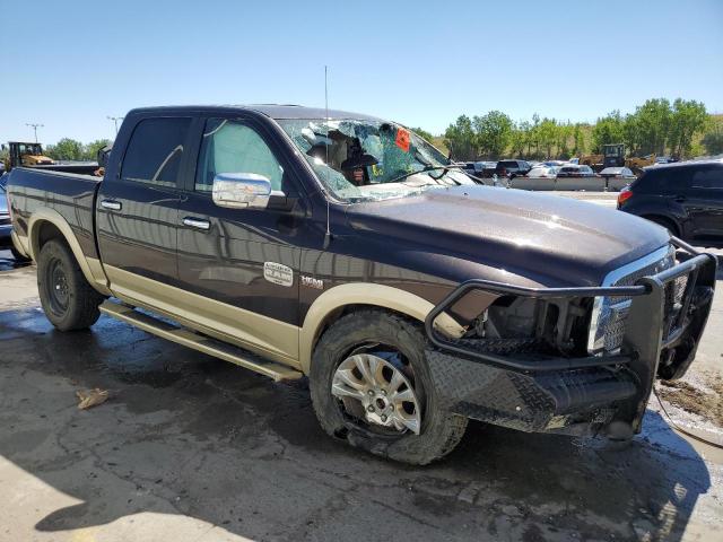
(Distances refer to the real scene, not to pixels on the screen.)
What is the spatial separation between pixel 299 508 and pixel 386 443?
0.58 meters

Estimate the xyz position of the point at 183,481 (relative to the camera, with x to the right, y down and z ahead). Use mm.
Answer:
(-913, 1081, 3113)

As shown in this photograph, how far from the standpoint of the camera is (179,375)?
4645 mm

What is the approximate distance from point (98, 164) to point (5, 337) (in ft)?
6.49

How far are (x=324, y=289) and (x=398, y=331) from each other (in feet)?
1.63

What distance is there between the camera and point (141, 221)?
14.2ft

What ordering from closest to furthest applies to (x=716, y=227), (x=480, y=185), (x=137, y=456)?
(x=137, y=456)
(x=480, y=185)
(x=716, y=227)

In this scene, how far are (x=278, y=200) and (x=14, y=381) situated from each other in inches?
106

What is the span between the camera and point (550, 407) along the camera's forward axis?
2.57 m

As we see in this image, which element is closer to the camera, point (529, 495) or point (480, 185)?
point (529, 495)

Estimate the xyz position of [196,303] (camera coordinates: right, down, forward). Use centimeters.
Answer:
(-110, 21, 404)

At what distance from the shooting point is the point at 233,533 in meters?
2.70

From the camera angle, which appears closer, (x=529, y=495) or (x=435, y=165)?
(x=529, y=495)

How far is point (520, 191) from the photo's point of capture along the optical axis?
4.05 meters

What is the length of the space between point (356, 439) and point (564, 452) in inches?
47.3

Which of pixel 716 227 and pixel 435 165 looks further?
pixel 716 227

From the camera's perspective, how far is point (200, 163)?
159 inches

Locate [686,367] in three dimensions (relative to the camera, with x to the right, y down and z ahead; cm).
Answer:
(185, 55, 346)

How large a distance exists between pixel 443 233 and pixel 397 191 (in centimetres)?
87

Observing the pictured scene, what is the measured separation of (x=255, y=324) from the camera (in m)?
3.68

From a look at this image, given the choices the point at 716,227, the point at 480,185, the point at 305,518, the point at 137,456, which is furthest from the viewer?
the point at 716,227

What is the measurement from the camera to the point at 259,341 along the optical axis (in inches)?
146

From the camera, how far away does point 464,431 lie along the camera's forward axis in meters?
3.34
